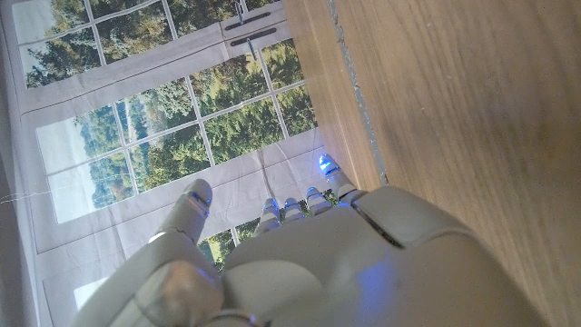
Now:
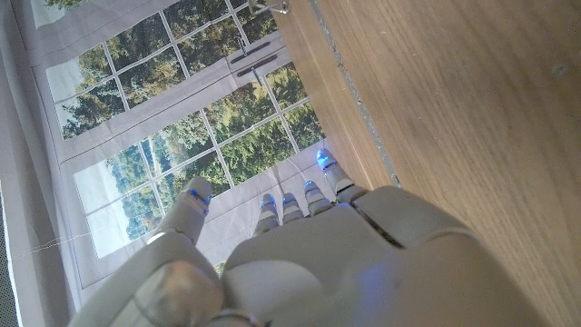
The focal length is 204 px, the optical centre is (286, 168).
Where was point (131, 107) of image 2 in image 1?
[108, 63]
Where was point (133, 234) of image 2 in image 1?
[100, 203]
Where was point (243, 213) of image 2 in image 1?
[221, 195]
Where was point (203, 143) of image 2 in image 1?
[186, 113]
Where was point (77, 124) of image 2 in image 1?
[44, 73]
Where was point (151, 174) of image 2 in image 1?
[124, 140]
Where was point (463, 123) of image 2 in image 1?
[477, 117]
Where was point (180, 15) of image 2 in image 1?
out of view
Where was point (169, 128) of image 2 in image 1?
[149, 92]
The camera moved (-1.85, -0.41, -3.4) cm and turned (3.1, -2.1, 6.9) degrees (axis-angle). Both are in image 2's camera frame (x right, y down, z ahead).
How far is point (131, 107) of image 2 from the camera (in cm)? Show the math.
Same point in image 1: (108, 63)
Lens distortion: small, but non-square pixels can throw off triangulation
Estimated depth: about 60.5 cm
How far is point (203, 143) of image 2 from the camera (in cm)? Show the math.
Same point in image 1: (186, 113)
Lens distortion: small
Without the rotation = (186, 113) rotated by (-3.1, 2.1, -6.9) degrees = (191, 137)
Disparity in x = 191 - 203 = -12 px
Pixels from centre = 191 - 286 = -95 px
Depth = (focal length * move right - pixels from centre * move ahead) / disparity = (204 * (-1.85) - (-95) * (-3.4)) / (-12) = (-377.4 - 323) / (-12) = -700.4 / (-12) = 58.4 cm
